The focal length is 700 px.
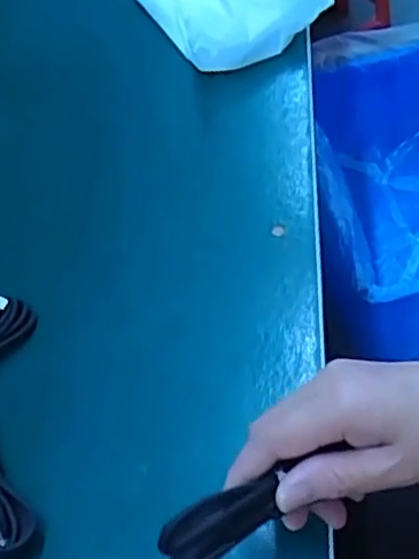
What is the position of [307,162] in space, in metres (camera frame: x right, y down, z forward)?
(0.078, -0.091, 0.553)

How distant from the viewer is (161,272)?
539mm

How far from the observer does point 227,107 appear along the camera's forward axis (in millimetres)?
635

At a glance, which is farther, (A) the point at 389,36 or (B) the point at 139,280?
(A) the point at 389,36

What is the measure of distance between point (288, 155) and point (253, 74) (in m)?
0.124

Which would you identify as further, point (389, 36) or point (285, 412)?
point (389, 36)

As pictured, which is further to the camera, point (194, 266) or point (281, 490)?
point (194, 266)

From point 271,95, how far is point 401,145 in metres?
1.084

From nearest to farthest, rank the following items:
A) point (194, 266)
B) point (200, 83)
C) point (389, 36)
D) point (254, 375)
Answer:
point (254, 375) < point (194, 266) < point (200, 83) < point (389, 36)

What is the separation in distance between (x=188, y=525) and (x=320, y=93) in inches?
53.24

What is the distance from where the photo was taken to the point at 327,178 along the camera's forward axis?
4.095 feet

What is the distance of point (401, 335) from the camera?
1.142m

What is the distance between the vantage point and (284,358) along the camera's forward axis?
0.451m

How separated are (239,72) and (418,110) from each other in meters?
1.055

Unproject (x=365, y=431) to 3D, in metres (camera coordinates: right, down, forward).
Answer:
(0.070, 0.068, 0.307)

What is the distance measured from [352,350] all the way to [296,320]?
716 mm

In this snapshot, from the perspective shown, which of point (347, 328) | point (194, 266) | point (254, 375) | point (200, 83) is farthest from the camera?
point (347, 328)

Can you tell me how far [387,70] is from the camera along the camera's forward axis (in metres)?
1.517

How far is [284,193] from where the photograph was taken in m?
0.545

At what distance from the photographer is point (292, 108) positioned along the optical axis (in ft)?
1.983

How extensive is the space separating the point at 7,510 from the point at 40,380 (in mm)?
101

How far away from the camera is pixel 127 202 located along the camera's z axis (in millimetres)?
608

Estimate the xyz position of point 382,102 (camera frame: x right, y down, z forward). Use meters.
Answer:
(0.390, -0.392, 1.568)
